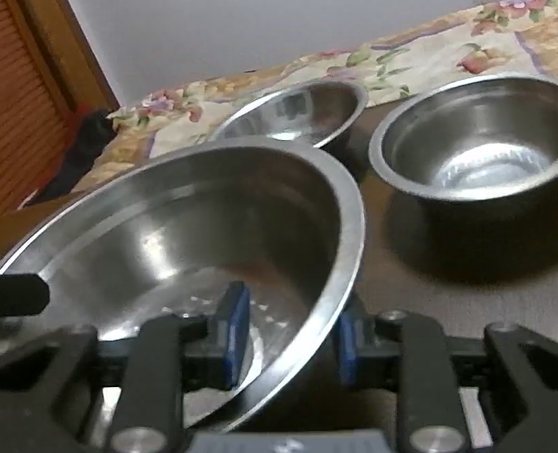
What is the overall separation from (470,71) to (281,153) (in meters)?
0.949

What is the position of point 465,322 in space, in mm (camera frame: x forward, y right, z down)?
(203, 79, 42)

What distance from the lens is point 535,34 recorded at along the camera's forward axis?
992mm

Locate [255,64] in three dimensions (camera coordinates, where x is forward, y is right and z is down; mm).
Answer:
(2157, -106, -718)

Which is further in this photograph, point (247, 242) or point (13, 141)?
point (13, 141)

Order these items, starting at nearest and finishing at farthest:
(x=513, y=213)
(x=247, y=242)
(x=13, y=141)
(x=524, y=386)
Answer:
(x=524, y=386) → (x=247, y=242) → (x=513, y=213) → (x=13, y=141)

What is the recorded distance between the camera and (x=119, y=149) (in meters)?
1.281

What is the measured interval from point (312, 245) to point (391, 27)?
2010 millimetres

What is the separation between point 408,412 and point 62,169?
133.8 cm

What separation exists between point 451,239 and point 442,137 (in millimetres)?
71

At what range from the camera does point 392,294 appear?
9.17 inches

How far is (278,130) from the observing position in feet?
1.279

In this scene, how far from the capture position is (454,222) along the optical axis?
9.80 inches

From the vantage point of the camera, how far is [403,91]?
3.366ft

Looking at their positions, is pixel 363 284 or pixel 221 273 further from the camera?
pixel 363 284

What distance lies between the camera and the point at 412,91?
101.3 cm

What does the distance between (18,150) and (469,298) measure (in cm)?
126.8

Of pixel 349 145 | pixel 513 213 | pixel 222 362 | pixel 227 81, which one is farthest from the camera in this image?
pixel 227 81

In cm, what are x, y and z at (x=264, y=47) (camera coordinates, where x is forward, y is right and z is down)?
(210.2, -6.5, -78.0)

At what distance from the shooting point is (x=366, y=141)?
0.350m

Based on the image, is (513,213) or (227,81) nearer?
(513,213)

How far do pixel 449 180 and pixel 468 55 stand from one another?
2.978ft

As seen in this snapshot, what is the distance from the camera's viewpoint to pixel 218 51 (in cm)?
214.8
